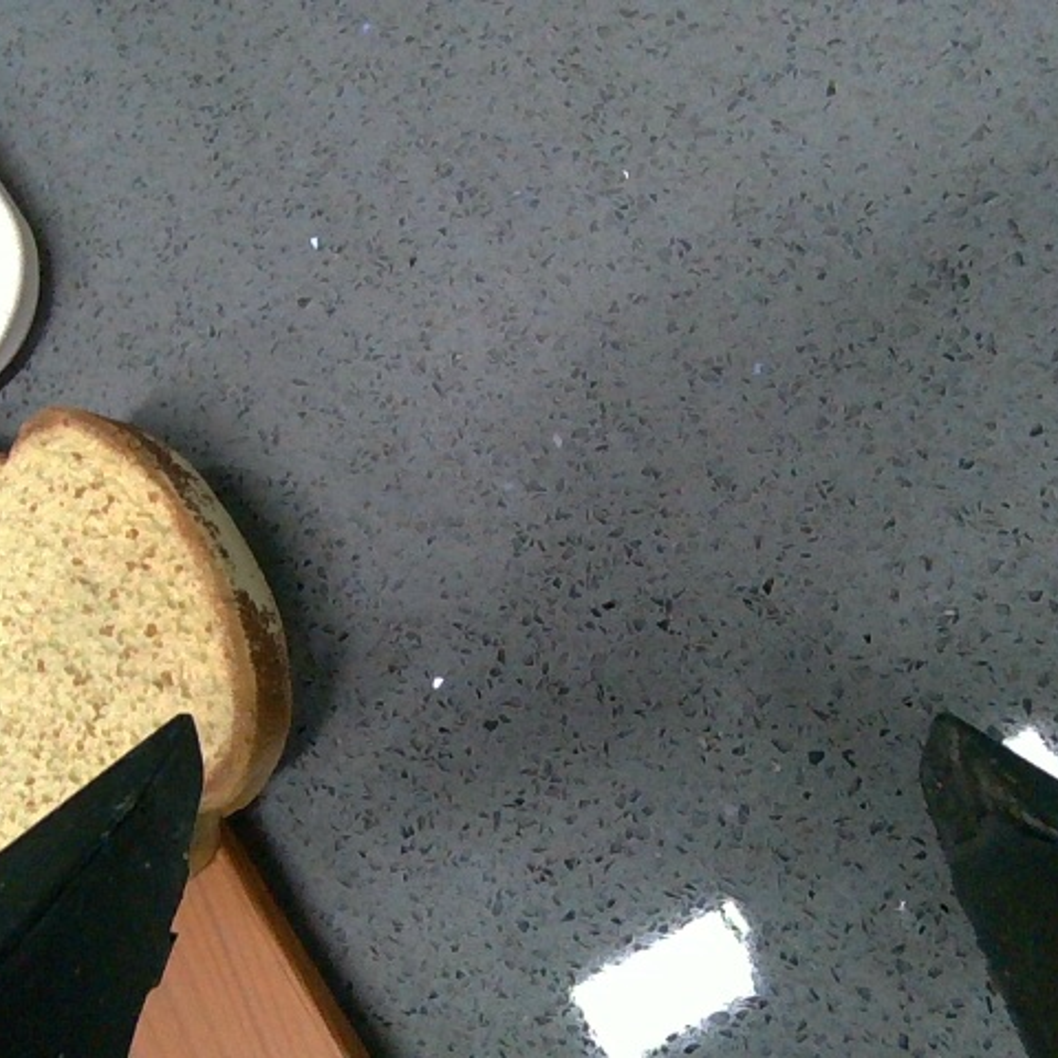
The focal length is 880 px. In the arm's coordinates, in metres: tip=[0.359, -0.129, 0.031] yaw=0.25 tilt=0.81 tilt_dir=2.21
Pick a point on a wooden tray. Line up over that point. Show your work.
Wooden tray: at (241, 992)
Spot straight below the gripper: (663, 733)
Offset right in the picture ≈ -0.099 m
Offset up in the picture ≈ -0.061 m
Picture right, in the arm's axes = (cos(yaw), sin(yaw)) = (cos(0.25), sin(0.25)) = (0.969, 0.247)
Picture up, in the arm's axes = (-sin(yaw), cos(yaw)) = (-0.247, 0.969)
Move = offset right · picture right + offset up · picture up = -0.099 · (0.969, 0.247) + (-0.061) · (-0.247, 0.969) = (-0.081, -0.084) m
Target = tip + move = (0.359, -0.129) + (-0.081, -0.084) = (0.278, -0.213) m
Distance to move = √((-0.081)² + (-0.084)²) = 0.117 m
Already lined up (within 0.02 m)? 0.117 ≥ 0.02, so no
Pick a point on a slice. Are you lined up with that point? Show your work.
Slice: at (84, 600)
Spot straight below the gripper: (663, 733)
Offset right in the picture ≈ -0.119 m
Offset up in the picture ≈ 0.026 m
Picture right, in the arm's axes = (cos(yaw), sin(yaw)) = (cos(0.25), sin(0.25)) = (0.969, 0.247)
Picture up, in the arm's axes = (-sin(yaw), cos(yaw)) = (-0.247, 0.969)
Move = offset right · picture right + offset up · picture up = -0.119 · (0.969, 0.247) + 0.026 · (-0.247, 0.969) = (-0.122, -0.004) m
Target = tip + move = (0.359, -0.129) + (-0.122, -0.004) = (0.237, -0.133) m
Distance to move = √((-0.122)² + (-0.004)²) = 0.122 m
Lined up (within 0.02 m)? 0.122 ≥ 0.02, so no
